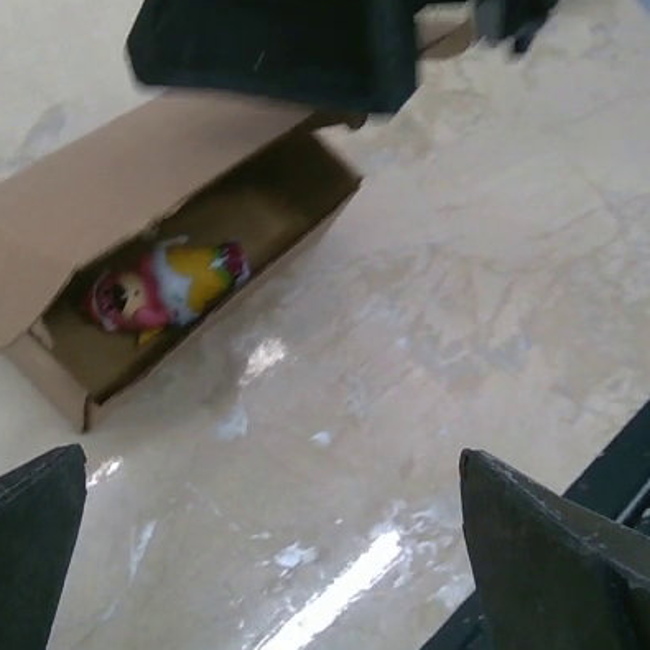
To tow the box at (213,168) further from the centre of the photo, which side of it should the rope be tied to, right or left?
Left

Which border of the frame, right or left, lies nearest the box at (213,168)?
Left

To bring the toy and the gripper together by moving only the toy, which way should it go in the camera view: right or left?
Right

